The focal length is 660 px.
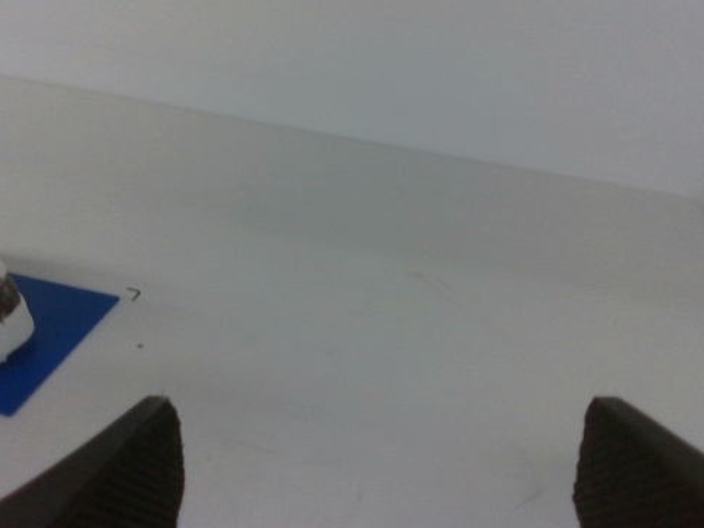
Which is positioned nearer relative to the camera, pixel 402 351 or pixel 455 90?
pixel 402 351

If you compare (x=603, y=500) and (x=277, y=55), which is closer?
(x=603, y=500)

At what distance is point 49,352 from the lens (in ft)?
1.120

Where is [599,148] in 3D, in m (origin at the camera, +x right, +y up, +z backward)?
(0.219, 0.102, -0.596)

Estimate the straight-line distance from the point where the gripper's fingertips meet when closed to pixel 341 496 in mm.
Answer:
175

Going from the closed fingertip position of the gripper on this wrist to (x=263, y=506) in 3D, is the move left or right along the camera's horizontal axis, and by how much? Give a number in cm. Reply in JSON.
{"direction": "left", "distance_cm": 4.2}

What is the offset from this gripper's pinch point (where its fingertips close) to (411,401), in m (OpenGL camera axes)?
(0.025, -0.037, -0.218)

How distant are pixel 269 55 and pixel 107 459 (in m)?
0.559

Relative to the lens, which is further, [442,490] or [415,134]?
[415,134]

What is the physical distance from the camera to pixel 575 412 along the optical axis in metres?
0.342

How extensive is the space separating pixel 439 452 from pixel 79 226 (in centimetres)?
29.1

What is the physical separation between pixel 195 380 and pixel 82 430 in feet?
0.190

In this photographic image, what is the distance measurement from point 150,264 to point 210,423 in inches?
5.77

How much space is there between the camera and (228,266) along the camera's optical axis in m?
0.427

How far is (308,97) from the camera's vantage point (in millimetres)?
615

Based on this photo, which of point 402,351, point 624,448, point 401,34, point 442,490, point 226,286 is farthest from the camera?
point 401,34

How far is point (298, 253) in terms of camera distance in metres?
0.449

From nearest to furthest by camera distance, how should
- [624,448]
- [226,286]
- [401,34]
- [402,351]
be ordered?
[624,448], [402,351], [226,286], [401,34]

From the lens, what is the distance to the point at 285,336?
37.2cm

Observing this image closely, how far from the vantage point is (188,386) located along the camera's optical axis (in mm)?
330

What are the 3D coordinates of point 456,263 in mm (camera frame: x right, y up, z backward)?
(72, 0, -459)

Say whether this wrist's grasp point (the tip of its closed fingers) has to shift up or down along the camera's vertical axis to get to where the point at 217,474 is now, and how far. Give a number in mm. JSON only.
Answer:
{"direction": "down", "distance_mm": 58}

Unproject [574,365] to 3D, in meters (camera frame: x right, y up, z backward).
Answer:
(0.125, -0.057, -0.376)

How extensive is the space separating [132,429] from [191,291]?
31.0cm

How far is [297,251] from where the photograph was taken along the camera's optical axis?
1.480 feet

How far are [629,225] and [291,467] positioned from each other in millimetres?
373

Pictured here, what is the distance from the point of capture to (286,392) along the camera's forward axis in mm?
333
